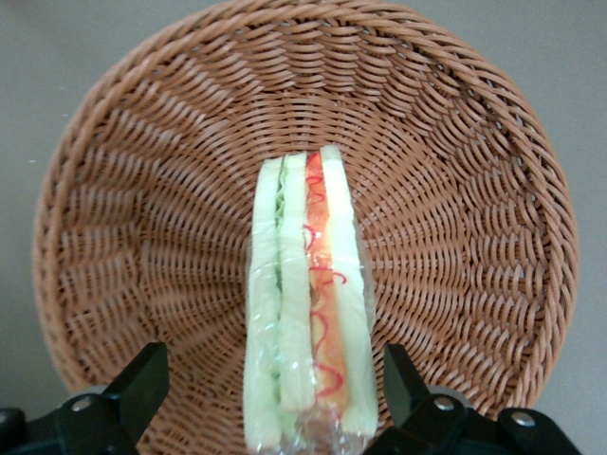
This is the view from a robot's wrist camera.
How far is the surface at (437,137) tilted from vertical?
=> 27 degrees.
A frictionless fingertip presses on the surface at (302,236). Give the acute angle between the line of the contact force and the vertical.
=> 43 degrees.
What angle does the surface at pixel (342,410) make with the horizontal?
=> 30 degrees.
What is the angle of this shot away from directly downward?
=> 5 degrees.
